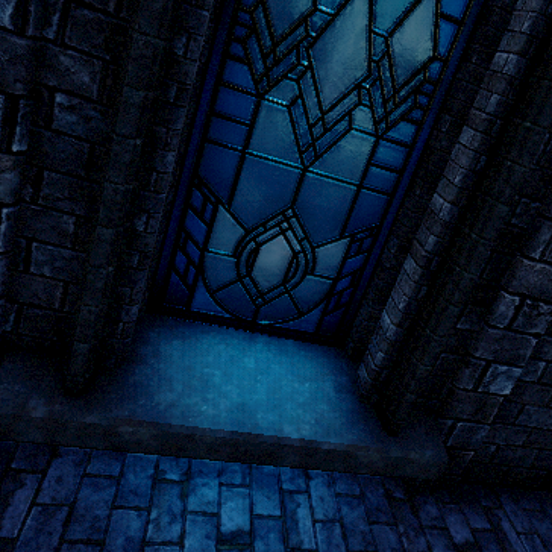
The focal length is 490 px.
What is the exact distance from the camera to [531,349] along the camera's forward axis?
2.96m

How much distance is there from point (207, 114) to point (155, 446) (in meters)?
1.73

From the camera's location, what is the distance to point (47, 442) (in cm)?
254

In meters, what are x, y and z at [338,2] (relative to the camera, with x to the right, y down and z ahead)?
(0.33, -1.41, 2.37)

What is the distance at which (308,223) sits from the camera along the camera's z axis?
2.95m

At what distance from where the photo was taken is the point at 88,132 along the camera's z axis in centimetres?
224

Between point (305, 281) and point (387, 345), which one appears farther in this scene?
point (305, 281)

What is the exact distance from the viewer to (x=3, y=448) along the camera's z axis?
9.75 feet

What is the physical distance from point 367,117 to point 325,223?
0.68 meters

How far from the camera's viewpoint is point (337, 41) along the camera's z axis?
8.08 ft

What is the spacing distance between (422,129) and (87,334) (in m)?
2.07

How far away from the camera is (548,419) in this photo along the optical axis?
3.37m

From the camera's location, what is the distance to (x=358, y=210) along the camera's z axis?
2.93m

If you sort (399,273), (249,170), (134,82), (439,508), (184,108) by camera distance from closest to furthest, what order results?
(134,82) < (184,108) < (249,170) < (399,273) < (439,508)

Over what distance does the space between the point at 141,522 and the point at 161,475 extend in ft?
1.00

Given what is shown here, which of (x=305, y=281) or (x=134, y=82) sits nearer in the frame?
(x=134, y=82)

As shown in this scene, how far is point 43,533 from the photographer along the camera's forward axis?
2623mm

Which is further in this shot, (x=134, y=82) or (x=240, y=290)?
(x=240, y=290)

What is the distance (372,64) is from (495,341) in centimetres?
182

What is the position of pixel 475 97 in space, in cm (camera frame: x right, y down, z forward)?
(113, -101, 253)

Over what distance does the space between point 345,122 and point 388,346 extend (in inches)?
52.6

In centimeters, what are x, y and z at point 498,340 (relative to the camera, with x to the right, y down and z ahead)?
(139, 40, 290)

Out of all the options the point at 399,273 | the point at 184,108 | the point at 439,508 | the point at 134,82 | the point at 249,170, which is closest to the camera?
the point at 134,82
